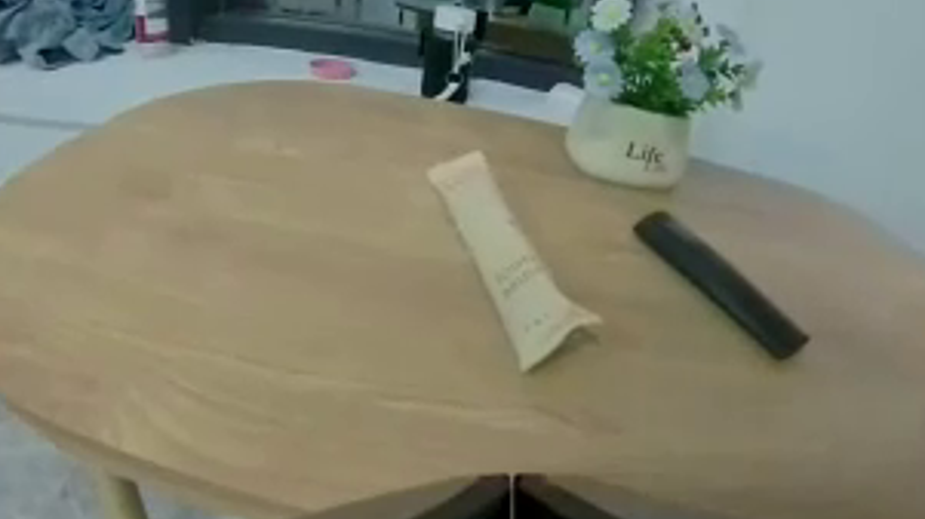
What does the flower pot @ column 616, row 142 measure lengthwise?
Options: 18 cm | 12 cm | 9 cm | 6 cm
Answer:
12 cm
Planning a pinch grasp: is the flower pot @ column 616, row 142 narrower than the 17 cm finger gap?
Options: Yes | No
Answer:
Yes
